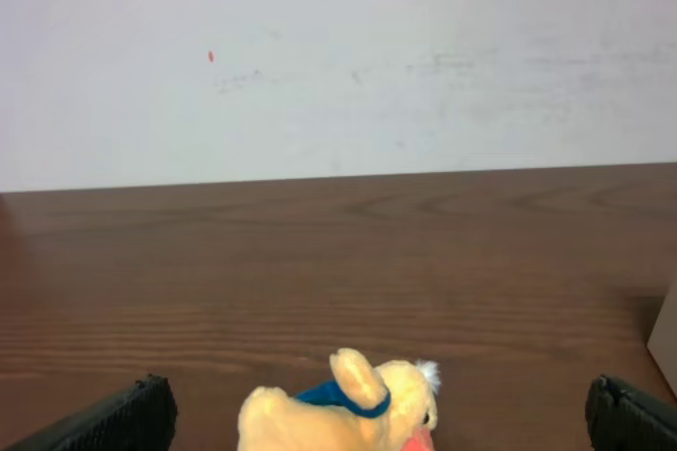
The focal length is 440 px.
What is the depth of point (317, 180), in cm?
61.0
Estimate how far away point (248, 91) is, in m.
0.548
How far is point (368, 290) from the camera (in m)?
0.399
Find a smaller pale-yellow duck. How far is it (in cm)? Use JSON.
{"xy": [322, 438], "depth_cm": 20.8}
